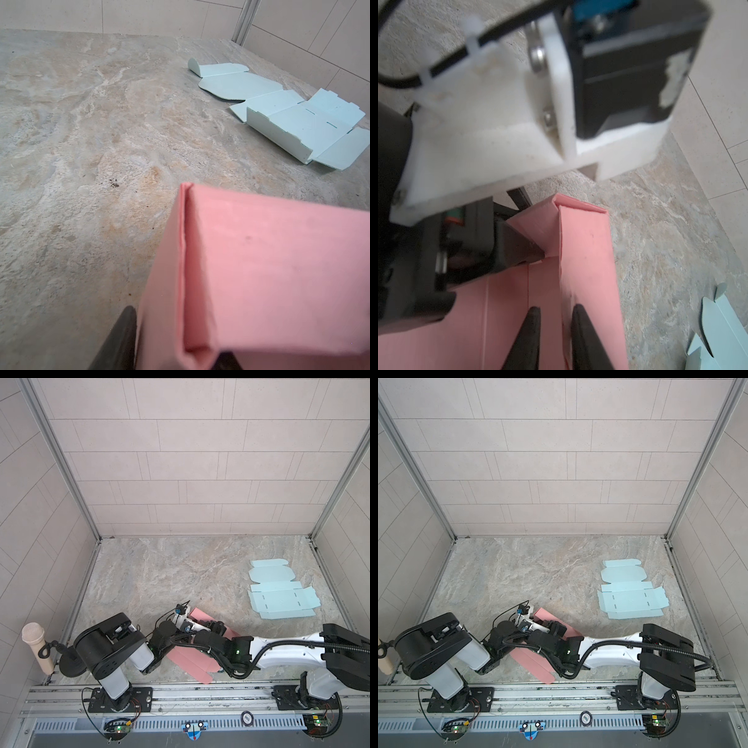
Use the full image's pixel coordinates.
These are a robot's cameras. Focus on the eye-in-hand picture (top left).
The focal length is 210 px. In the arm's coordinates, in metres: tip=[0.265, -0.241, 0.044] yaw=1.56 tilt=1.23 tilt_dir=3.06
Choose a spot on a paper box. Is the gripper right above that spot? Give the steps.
Paper box: at (294, 272)
Where the gripper would land: (162, 316)
Error right in the image ≈ 0.021 m
Error up in the image ≈ -0.006 m, after correcting for the viewing angle (in raw pixels, the point is above the landing spot)
Image right, in the arm's axes = (cos(yaw), sin(yaw)) = (cos(1.56), sin(1.56)) = (0.011, 1.000)
Image up, in the arm's axes = (-sin(yaw), cos(yaw)) = (-1.000, 0.011)
Move = error right × image right + error up × image up = 0.021 × (0.011, 1.000) + (-0.006) × (-1.000, 0.011) = (0.006, 0.021) m
Goal = tip + move = (0.265, -0.241) + (0.006, 0.021) = (0.271, -0.220) m
Length of the move = √(0.006² + 0.021²) = 0.022 m
Lined up (within 0.02 m)? 0.022 ≥ 0.02, so no
